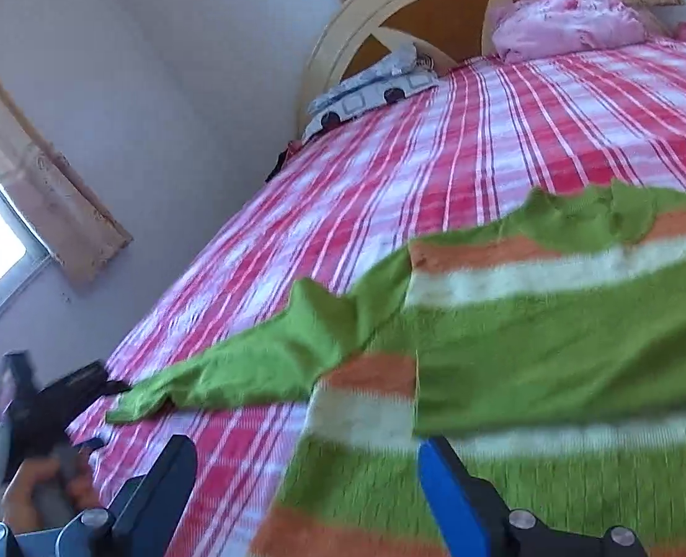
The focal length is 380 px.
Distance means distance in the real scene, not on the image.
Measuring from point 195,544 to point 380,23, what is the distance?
1.79m

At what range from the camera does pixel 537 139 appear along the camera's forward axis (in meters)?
0.50

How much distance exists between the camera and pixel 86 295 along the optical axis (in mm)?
1278

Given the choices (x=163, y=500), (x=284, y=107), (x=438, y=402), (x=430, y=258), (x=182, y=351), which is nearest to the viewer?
(x=163, y=500)

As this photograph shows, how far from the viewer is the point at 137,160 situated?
1.52 meters

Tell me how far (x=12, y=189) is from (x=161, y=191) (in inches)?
27.72

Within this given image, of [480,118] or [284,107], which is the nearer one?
[480,118]

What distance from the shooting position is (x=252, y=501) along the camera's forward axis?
246 mm

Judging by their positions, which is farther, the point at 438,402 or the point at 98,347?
the point at 98,347

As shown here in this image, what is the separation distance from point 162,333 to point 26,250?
3.638ft

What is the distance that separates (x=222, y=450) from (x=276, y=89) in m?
1.83

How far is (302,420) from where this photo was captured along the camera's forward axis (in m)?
0.29

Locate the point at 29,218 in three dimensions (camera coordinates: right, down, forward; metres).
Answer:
(-1.151, -0.288, 1.069)

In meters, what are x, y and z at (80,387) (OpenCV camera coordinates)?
(-0.237, 0.091, 0.276)

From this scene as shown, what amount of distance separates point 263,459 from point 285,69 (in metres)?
1.83

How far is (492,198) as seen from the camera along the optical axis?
424 mm

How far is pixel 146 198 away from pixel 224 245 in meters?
0.92

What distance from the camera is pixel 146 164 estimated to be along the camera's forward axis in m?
1.55

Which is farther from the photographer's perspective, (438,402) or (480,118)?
(480,118)

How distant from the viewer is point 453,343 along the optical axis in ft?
0.86

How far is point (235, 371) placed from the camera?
0.39 meters

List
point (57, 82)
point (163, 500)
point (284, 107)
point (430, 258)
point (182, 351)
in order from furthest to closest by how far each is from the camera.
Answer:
1. point (284, 107)
2. point (57, 82)
3. point (182, 351)
4. point (430, 258)
5. point (163, 500)

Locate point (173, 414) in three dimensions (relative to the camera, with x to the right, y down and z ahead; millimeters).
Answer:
(-199, 155, 397)
